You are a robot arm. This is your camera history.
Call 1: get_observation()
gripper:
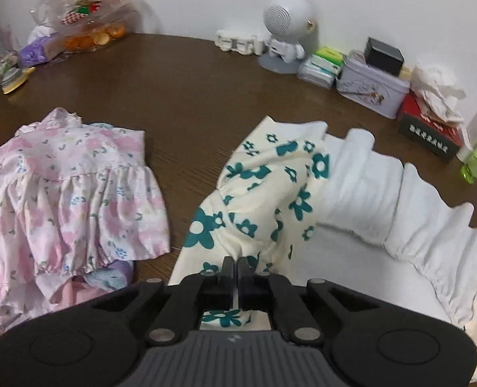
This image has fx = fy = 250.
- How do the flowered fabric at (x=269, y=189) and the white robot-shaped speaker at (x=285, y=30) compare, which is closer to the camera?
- The flowered fabric is closer.
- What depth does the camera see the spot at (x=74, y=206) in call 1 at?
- The spot at (x=74, y=206) in call 1 sits about 178 mm away.
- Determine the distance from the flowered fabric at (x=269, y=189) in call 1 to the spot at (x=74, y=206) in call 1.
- About 162 mm, straight-line.
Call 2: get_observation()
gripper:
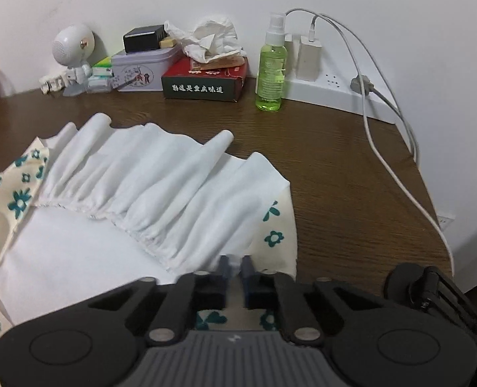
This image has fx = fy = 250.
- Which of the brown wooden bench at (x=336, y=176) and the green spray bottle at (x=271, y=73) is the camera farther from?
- The green spray bottle is more distant.
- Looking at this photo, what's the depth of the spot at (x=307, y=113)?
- Maybe 318 mm.
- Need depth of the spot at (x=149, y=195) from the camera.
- 189 mm or so.
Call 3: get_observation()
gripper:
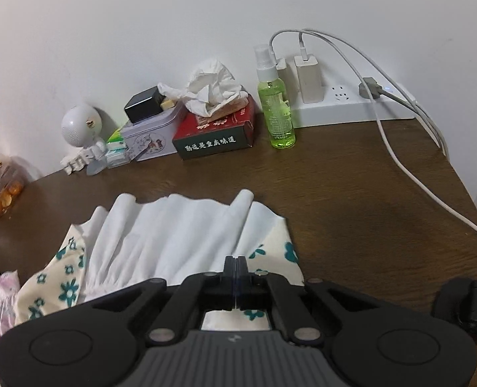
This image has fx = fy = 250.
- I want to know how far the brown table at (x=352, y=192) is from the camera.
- Somewhere near 231 mm.
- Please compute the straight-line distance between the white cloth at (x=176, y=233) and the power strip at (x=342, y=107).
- About 262 mm.
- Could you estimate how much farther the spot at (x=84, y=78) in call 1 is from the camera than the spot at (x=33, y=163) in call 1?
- by 228 mm
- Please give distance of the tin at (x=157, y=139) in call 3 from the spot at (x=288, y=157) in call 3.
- About 202 mm, straight-line.
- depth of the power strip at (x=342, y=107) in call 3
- Roughly 304 mm from the viewpoint.
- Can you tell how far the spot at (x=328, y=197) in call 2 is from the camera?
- About 223 mm from the camera.
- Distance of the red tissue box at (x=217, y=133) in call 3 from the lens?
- Looks like 322 mm.
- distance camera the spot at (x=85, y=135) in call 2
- I'd estimate 244 mm.
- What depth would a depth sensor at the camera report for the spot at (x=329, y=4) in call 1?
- Maybe 303 mm.
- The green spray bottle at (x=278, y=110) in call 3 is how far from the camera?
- Approximately 284 mm.
